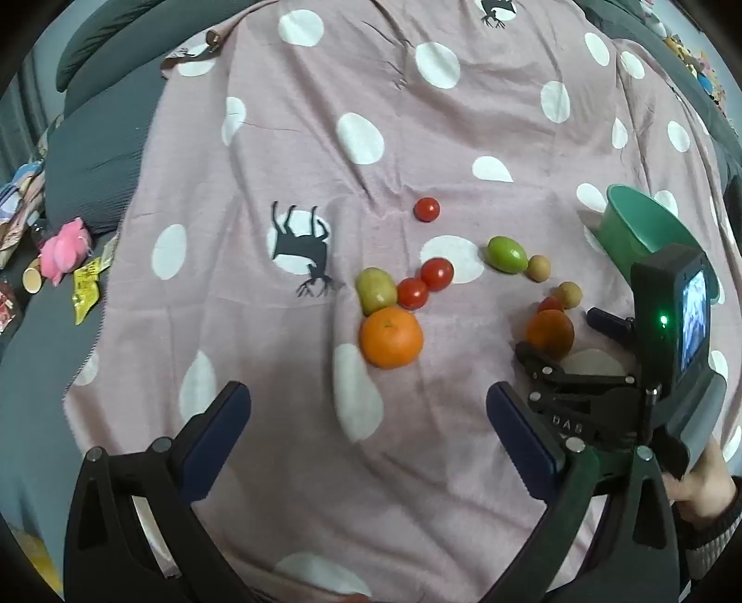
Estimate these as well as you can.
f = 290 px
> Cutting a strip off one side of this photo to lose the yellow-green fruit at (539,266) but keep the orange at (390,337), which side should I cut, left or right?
Right
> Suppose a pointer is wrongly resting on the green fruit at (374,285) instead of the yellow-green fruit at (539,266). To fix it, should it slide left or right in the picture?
Right
